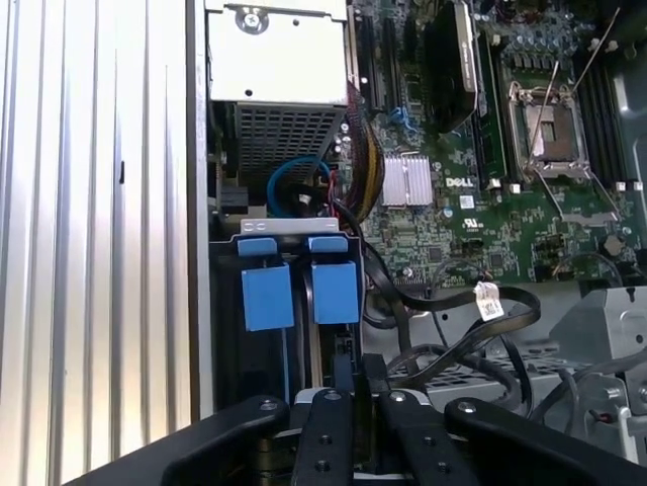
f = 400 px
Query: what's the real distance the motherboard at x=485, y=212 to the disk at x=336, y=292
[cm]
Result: 22.9 centimeters
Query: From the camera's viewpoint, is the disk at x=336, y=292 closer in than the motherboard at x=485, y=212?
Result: Yes
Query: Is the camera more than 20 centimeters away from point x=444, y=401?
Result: Yes
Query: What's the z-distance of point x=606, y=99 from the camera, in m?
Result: 0.394 meters
